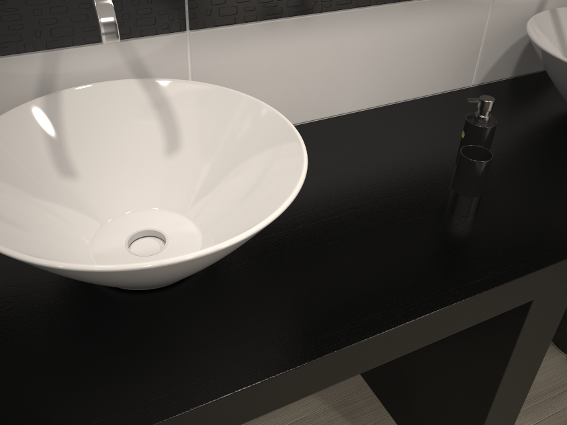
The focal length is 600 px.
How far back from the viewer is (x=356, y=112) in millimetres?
1562

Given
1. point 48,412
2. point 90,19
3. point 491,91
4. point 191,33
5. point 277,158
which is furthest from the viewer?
point 491,91

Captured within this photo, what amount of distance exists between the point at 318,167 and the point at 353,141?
0.50 feet

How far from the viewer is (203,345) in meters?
0.93

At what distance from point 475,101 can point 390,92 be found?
42 centimetres

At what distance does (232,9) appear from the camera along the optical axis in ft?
4.06

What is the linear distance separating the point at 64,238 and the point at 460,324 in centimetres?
71

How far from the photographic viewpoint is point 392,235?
1.16m

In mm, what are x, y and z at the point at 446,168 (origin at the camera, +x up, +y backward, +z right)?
(102, -1363, 373)

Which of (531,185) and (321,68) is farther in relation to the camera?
(321,68)

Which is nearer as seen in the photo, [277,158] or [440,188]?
[277,158]

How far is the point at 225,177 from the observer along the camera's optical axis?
1.12m

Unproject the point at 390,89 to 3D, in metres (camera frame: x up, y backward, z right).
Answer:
(0.33, -1.58, 0.29)

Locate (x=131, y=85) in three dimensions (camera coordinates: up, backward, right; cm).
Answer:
(25, -117, -30)

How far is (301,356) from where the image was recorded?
36.2 inches

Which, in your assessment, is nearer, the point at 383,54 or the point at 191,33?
the point at 191,33

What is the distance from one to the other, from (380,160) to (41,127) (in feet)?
2.40

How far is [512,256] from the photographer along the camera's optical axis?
1127 millimetres

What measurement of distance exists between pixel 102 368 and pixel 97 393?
1.7 inches

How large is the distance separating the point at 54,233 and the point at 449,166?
86 centimetres

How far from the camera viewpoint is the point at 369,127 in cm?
150

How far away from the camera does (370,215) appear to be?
1.21 m

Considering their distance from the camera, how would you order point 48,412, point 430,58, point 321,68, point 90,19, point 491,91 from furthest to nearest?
point 491,91 > point 430,58 > point 321,68 > point 90,19 > point 48,412
